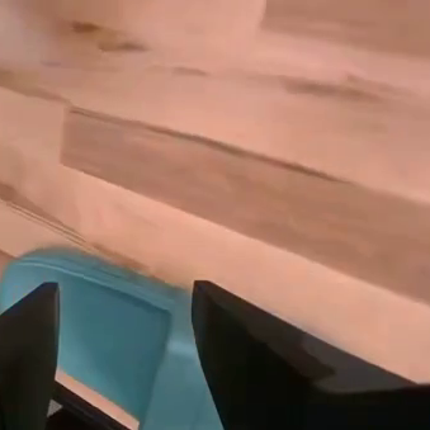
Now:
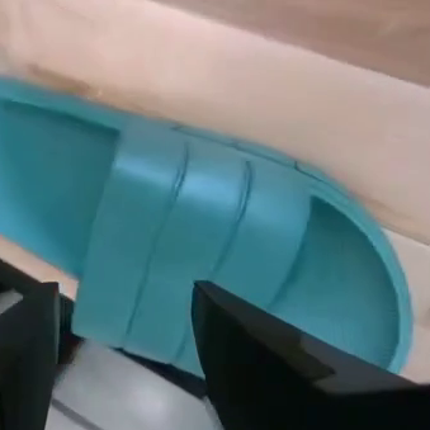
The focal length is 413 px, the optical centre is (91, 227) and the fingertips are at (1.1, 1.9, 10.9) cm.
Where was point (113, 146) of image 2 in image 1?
[167, 325]
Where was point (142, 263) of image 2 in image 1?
[193, 419]
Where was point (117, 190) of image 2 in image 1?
[173, 367]
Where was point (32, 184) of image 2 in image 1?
[99, 339]
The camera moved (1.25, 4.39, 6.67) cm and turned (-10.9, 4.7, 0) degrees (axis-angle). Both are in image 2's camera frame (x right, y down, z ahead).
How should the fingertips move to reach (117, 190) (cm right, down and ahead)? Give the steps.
In image 1: (173, 367)
Lens distortion: small
Corrected for the turn = (173, 367) rotated by (10.9, -4.7, 0) degrees = (135, 283)
Disparity in y = 283 - 190 = 93 px
Pixels from centre = 283 - 227 = 56 px
Depth = (focal length * move down - pixels from centre * move ahead) / disparity = (413 * 4.39 - 56 * 6.67) / 93 = (1813.07 - 373.52) / 93 = 1439.55 / 93 = 15.5 cm
Right of the camera = (x - centre x) * depth / focal length = (117 - 91) * 15.5 / 413 = 1.0 cm
Down from the camera = (y - centre y) * depth / focal length = (190 - 227) * 15.5 / 413 = -1.4 cm
Offset = (right, down, depth) - fingertips = (1.0, -1.4, 15.5) - (1.1, 1.9, 10.9) = (-0.1, -3.3, 4.6) cm
Between the fingers? no
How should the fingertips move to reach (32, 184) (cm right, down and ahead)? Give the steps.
In image 1: (99, 339)
Lens distortion: small
Corrected for the turn = (99, 339) rotated by (10.9, -4.7, 0) degrees = (65, 258)
Disparity in y = 258 - 184 = 74 px
Pixels from centre = 258 - 227 = 31 px
Depth = (focal length * move down - pixels from centre * move ahead) / disparity = (413 * 4.39 - 31 * 6.67) / 74 = (1813.07 - 206.77) / 74 = 1606.3 / 74 = 21.7 cm
Right of the camera = (x - centre x) * depth / focal length = (32 - 91) * 21.7 / 413 = -3.1 cm
Down from the camera = (y - centre y) * depth / focal length = (184 - 227) * 21.7 / 413 = -2.3 cm
Offset = (right, down, depth) - fingertips = (-3.1, -2.3, 21.7) - (1.1, 1.9, 10.9) = (-4.2, -4.2, 10.8) cm
Between the fingers? no
